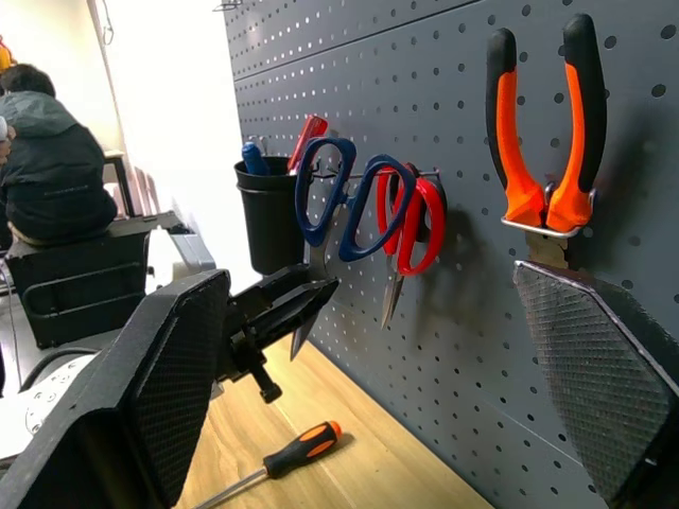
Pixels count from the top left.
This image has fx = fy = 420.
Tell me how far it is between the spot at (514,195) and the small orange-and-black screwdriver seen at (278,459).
0.330 meters.
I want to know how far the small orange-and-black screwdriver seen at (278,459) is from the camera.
0.402 meters.
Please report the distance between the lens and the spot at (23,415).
0.240 meters.
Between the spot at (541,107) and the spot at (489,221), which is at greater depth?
The spot at (489,221).
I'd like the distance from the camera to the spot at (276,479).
0.397 meters.
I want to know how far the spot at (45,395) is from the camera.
0.246 meters.
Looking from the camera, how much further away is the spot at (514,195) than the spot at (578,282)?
0.149 meters.
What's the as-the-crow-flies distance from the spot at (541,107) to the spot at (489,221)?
0.081 meters.
